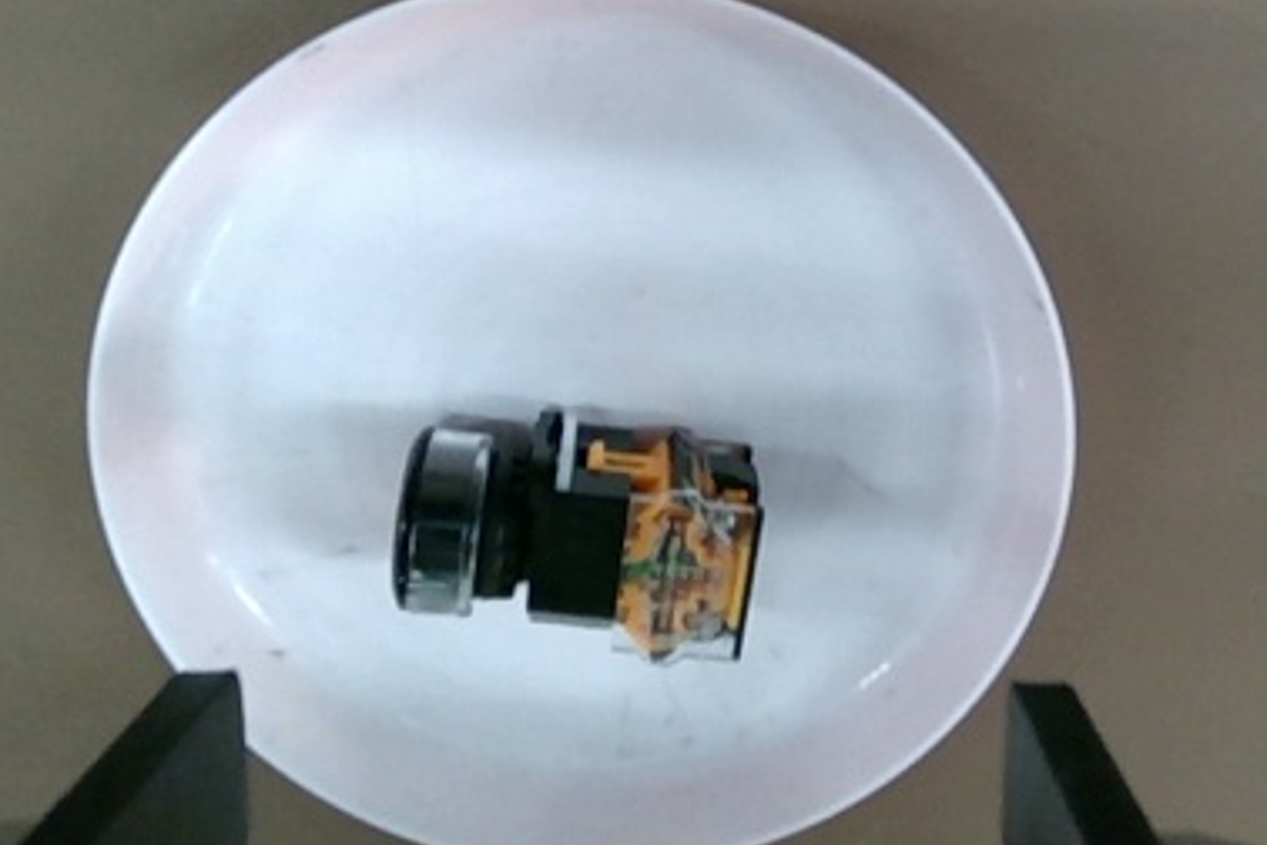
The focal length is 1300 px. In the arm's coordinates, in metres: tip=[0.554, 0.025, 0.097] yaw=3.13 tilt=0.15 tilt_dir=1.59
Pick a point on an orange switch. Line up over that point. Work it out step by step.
Orange switch: at (601, 521)
Spot straight below the gripper: (660, 404)
Gap right in the picture ≈ -0.011 m
Gap up in the picture ≈ -0.011 m
Picture right, in the arm's axes = (cos(yaw), sin(yaw)) = (cos(3.13), sin(3.13)) = (-1.000, 0.012)
Picture up, in the arm's axes = (-sin(yaw), cos(yaw)) = (-0.012, -1.000)
Move = gap right × picture right + gap up × picture up = -0.011 × (-1.000, 0.012) + (-0.011) × (-0.012, -1.000) = (0.011, 0.011) m
New position = tip + move = (0.554, 0.025) + (0.011, 0.011) = (0.565, 0.036) m
Length of the move = √(0.011² + 0.011²) = 0.016 m
Lined up already (within 0.02 m)? 0.016 < 0.02, so yes
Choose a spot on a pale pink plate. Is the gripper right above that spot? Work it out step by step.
Pale pink plate: at (581, 169)
Spot straight below the gripper: (660, 404)
Gap right in the picture ≈ -0.014 m
Gap up in the picture ≈ 0.049 m
Picture right, in the arm's axes = (cos(yaw), sin(yaw)) = (cos(3.13), sin(3.13)) = (-1.000, 0.012)
Picture up, in the arm's axes = (-sin(yaw), cos(yaw)) = (-0.012, -1.000)
Move = gap right × picture right + gap up × picture up = -0.014 × (-1.000, 0.012) + 0.049 × (-0.012, -1.000) = (0.013, -0.049) m
New position = tip + move = (0.554, 0.025) + (0.013, -0.049) = (0.567, -0.024) m
Length of the move = √(0.013² + (-0.049)²) = 0.051 m
Lined up (within 0.02 m)? 0.051 ≥ 0.02, so no
